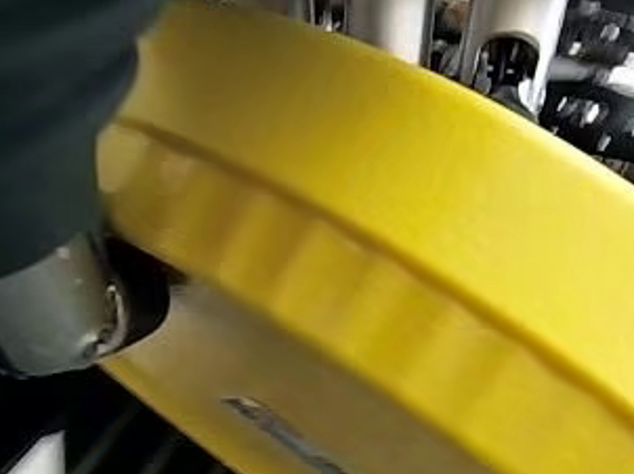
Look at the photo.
How far does pixel [236, 267] lie from the point of view of this shot? No need to be exact. Don't use digits. -> Three inches
Which has more distance from the camera: pixel [82, 66] or pixel [250, 141]? -> Pixel [250, 141]
camera to pixel [460, 168] distance pls
No need to be exact. Don't use digits. -> Three inches
Could you estimate how far pixel [303, 49] is from the camera? No need to be exact. Don't use digits. -> Three inches
Estimate depth: pixel [569, 363]. No need to be exact. Don't use digits. -> Three inches
If I'm looking through this camera, how far away is pixel [477, 464]? No need to be exact. Don't use digits. -> Three inches
What's the spatial distance between pixel [569, 363] and pixel [303, 49]? No need to be exact. Don't use digits. -> Two inches
